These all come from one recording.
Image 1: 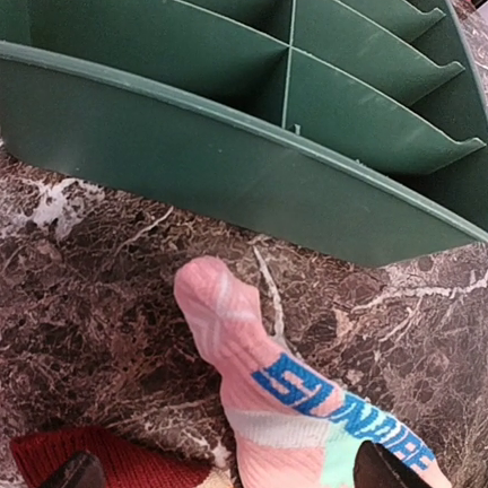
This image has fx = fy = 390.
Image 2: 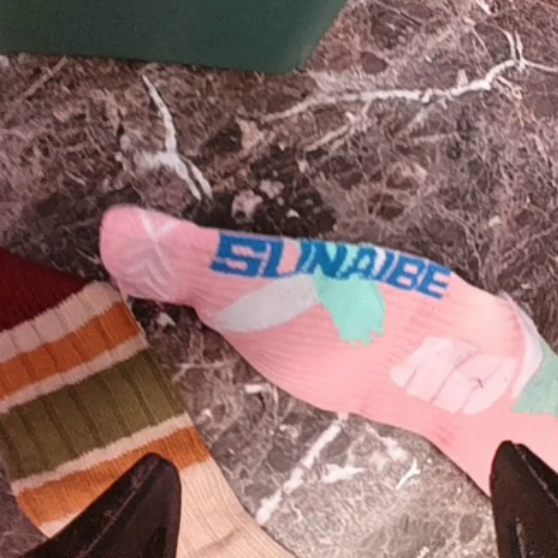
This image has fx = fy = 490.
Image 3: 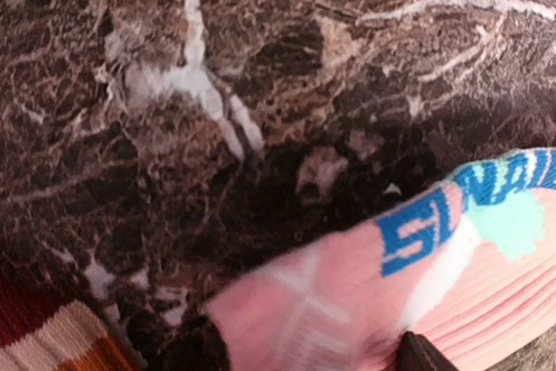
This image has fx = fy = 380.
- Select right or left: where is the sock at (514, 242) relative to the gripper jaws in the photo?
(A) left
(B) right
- B
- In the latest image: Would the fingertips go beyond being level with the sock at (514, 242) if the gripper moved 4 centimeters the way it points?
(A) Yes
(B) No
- A
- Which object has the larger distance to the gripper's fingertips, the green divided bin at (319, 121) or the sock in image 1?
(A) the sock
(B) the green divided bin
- B
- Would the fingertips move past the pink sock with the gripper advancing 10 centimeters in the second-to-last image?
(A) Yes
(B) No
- A
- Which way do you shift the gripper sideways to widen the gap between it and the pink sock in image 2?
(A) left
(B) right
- A
